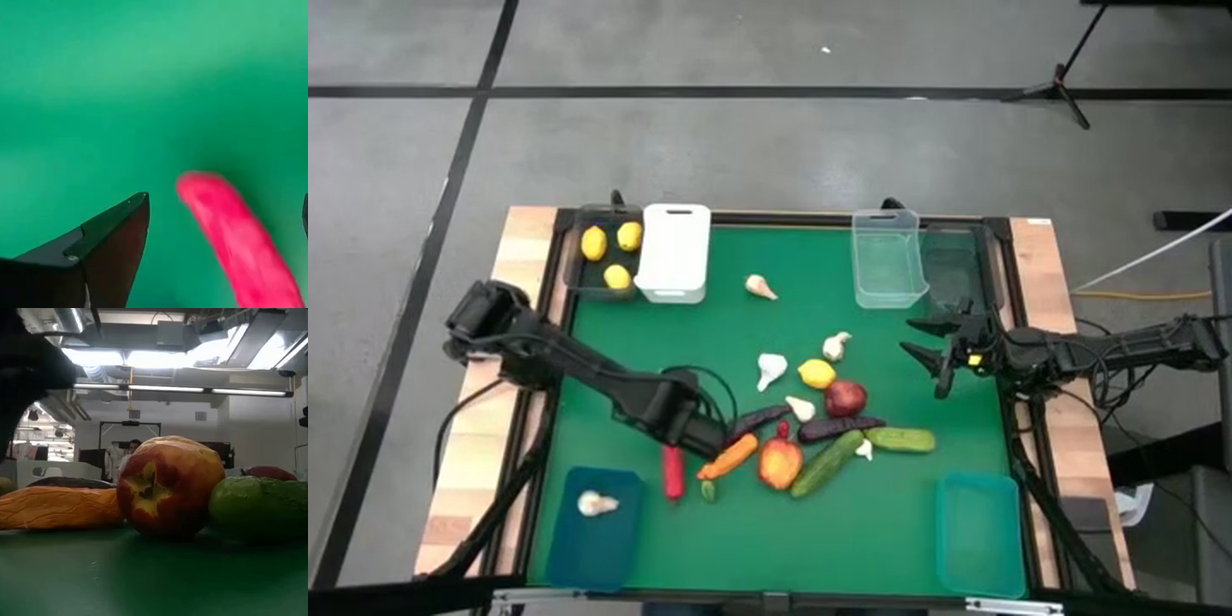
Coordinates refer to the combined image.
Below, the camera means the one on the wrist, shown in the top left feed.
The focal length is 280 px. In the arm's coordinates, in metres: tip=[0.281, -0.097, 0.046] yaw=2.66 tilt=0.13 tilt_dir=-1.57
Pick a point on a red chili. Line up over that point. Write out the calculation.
Red chili: pixel (246, 248)
Going straight down, the gripper lands at: (215, 163)
Offset right in the image ≈ 0.017 m
Offset up in the image ≈ -0.041 m
Image right, in the arm's axes = (cos(yaw), sin(yaw)) = (cos(2.66), sin(2.66)) = (-0.886, 0.463)
Image up, in the arm's axes = (-sin(yaw), cos(yaw)) = (-0.463, -0.886)
Move = offset right × image right + offset up × image up = 0.017 × (-0.886, 0.463) + (-0.041) × (-0.463, -0.886) = (0.004, 0.044) m
Target = tip + move = (0.281, -0.097) + (0.004, 0.044) = (0.285, -0.053) m
Length of the move = √(0.004² + 0.044²) = 0.044 m
Already lined up (within 0.02 m)? 0.044 ≥ 0.02, so no
